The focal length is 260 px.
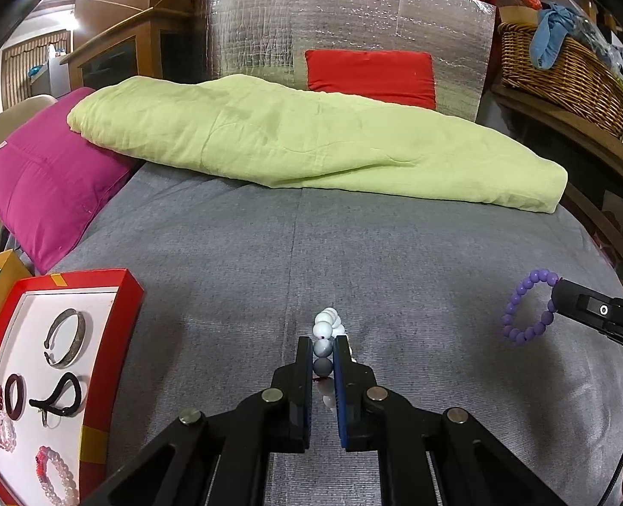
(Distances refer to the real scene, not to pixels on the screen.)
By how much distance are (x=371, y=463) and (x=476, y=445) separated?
9.8 centimetres

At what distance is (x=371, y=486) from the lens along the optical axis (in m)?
0.103

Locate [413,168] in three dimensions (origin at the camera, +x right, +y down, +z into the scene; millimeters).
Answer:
(143, -123, 341)

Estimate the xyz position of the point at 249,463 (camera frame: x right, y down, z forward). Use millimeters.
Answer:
(-16, 51, 48)

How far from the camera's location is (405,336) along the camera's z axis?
0.182 metres

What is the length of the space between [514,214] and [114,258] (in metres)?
0.571

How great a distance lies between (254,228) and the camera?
0.277 metres

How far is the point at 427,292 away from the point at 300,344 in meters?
0.149

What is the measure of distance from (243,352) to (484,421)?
0.181 meters

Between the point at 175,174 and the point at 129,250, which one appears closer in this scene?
the point at 129,250

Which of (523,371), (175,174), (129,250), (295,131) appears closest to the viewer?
(523,371)

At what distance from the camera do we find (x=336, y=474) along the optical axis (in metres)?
0.110

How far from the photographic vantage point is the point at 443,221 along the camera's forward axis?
0.979ft

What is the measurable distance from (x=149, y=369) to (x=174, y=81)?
0.889 metres

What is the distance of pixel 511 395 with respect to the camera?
0.441 feet

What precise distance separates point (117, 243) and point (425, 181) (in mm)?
414

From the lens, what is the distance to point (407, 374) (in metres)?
0.159

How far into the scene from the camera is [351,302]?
20.8 cm

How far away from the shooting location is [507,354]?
6.38 inches

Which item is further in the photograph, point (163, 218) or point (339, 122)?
point (339, 122)

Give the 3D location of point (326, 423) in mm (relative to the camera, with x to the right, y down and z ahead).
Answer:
(9, 104, 136)

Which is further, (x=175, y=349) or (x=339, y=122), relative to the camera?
(x=339, y=122)

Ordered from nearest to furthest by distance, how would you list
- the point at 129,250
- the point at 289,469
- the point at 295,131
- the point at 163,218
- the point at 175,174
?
1. the point at 289,469
2. the point at 129,250
3. the point at 163,218
4. the point at 295,131
5. the point at 175,174
